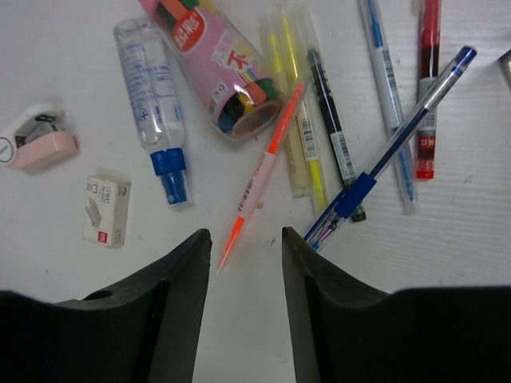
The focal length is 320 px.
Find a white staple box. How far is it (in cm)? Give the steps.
Position in the image: (106, 210)
Edges: (101, 244), (110, 172)
Span in the image = √((110 - 101)² + (244 - 172)²) = 73 px
True span ≈ 5.9 cm
Distance from the camera = focal length · true span / span in the image = 320 · 5.9 / 73 = 25.9 cm
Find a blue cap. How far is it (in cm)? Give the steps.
Position in the image: (168, 162)
Edges: (166, 150), (176, 203)
Span in the image = √((176 - 166)² + (203 - 150)²) = 54 px
True span ≈ 3.7 cm
Distance from the camera = focal length · true span / span in the image = 320 · 3.7 / 54 = 21.9 cm
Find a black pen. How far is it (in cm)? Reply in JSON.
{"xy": [331, 120], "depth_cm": 19.8}
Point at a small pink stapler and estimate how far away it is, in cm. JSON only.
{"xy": [36, 140], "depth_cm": 25.0}
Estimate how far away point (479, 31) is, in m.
0.174
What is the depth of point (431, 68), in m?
0.178
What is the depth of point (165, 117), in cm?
21.7
